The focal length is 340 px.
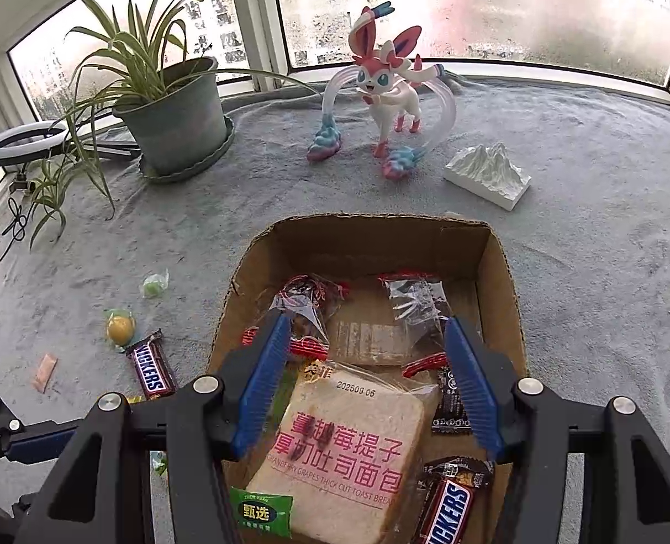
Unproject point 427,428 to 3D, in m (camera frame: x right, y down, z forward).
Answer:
(0.048, 0.086, 0.166)

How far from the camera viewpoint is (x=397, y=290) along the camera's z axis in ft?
0.76

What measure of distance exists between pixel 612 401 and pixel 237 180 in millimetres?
398

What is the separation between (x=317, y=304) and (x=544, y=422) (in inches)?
6.82

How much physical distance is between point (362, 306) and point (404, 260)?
48 mm

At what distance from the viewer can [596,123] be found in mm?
370

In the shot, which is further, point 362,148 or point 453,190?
point 362,148

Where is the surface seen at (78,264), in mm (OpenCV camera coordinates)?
(-330, 2, 345)

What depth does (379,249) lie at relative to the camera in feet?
0.83

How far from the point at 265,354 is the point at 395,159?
283 mm

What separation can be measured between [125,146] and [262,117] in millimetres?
251

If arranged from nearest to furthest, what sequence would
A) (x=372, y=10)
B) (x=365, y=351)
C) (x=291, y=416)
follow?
1. (x=291, y=416)
2. (x=365, y=351)
3. (x=372, y=10)

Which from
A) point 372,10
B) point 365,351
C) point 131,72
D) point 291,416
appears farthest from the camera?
point 131,72

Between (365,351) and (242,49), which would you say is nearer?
(365,351)

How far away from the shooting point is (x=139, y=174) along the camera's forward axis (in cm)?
43.3

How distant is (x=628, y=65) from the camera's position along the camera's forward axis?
0.39 m

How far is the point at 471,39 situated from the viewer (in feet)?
1.44

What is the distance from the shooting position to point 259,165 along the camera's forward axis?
1.294ft

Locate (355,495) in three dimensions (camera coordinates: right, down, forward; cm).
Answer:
(0.8, 11.8, 15.0)

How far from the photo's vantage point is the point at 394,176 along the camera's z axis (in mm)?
326

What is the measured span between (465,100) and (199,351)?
474mm

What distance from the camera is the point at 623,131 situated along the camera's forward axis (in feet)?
1.16

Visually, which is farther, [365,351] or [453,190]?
[453,190]
